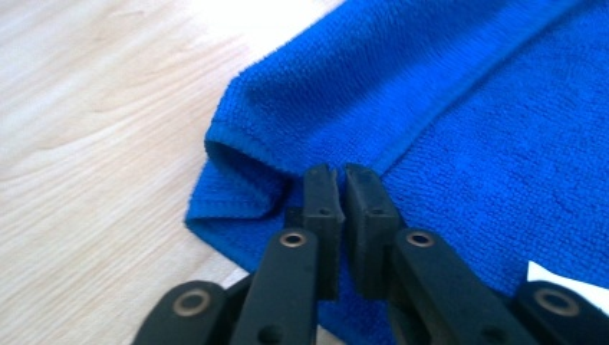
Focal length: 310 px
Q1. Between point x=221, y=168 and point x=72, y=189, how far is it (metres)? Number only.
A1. 0.087

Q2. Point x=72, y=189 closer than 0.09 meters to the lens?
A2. No.

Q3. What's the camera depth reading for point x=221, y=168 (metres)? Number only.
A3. 0.097

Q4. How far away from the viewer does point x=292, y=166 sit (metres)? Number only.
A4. 0.102

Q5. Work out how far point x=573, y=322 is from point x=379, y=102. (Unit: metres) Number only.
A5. 0.086

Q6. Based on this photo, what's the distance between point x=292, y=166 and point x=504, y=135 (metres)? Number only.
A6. 0.071

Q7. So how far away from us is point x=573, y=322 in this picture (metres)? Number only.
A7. 0.050

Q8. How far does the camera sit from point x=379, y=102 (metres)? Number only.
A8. 0.118

